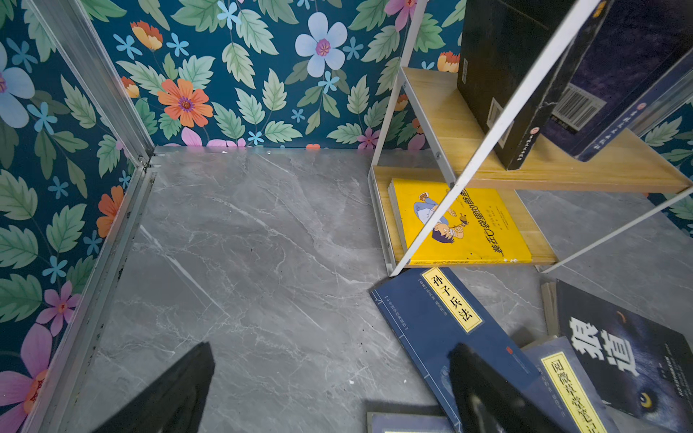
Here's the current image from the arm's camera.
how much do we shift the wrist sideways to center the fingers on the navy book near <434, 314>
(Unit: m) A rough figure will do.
0.14 to the right

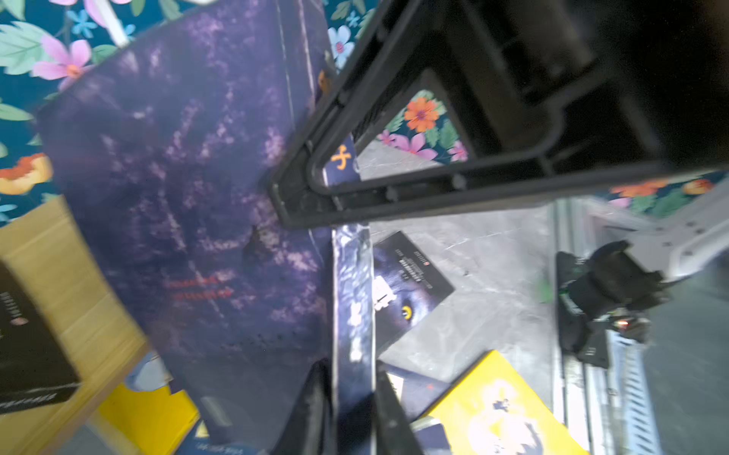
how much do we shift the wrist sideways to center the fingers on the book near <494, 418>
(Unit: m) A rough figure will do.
0.20 to the right

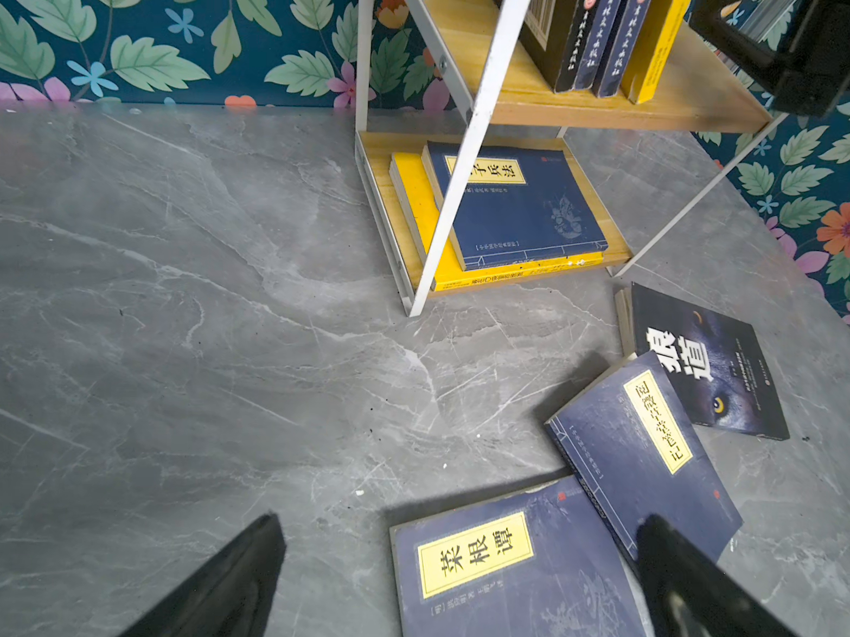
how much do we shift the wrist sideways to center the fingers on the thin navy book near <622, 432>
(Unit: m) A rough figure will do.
0.15 to the right

